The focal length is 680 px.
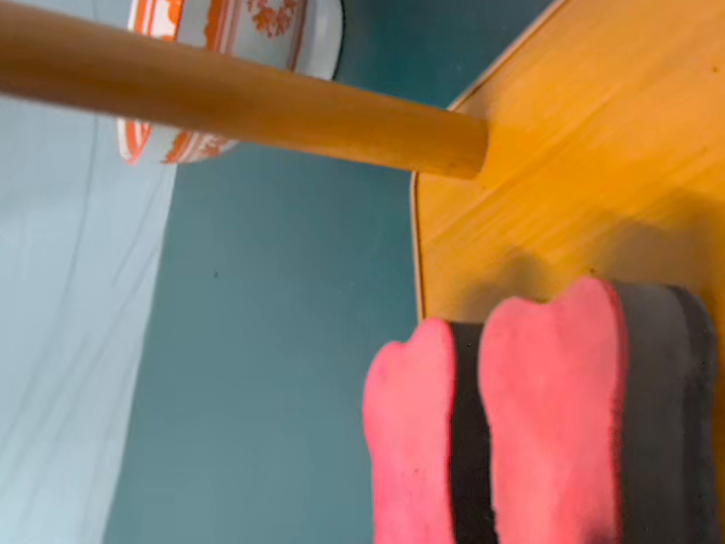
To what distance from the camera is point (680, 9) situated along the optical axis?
11.4 centimetres

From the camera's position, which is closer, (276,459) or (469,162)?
(469,162)

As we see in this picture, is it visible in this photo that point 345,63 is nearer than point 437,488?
No

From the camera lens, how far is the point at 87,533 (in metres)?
0.619

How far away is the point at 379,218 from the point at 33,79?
121mm

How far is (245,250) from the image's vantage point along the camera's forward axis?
0.361 m

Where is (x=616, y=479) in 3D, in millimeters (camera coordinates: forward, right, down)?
(82, 31, 25)

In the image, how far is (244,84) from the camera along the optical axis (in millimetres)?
138

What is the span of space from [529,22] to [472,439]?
10.1cm

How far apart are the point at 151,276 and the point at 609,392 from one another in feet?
1.715

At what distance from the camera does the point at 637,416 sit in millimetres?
86

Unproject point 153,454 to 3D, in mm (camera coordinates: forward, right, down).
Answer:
(468, -110, 97)

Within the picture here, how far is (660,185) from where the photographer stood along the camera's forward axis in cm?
11.4

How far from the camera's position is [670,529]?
8.3cm

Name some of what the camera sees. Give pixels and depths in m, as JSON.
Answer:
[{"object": "held red eraser", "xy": [551, 450], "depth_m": 0.095}]

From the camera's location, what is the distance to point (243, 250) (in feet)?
1.196

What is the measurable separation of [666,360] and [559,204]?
0.184ft

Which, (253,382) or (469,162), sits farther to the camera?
(253,382)
